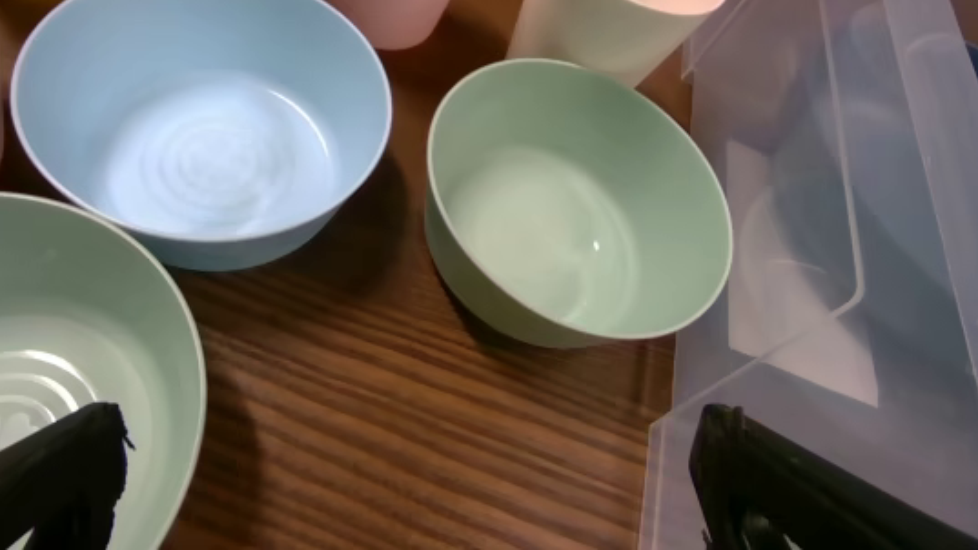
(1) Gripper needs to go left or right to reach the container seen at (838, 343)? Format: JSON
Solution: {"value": "right"}
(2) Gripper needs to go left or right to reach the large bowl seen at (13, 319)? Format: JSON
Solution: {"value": "left"}
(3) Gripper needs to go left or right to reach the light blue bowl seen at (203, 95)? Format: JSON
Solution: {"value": "left"}
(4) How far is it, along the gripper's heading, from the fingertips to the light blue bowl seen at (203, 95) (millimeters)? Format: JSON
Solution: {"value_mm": 175}
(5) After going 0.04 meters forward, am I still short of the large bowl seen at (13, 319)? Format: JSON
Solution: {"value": true}
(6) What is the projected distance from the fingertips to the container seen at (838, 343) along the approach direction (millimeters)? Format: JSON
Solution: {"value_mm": 44}
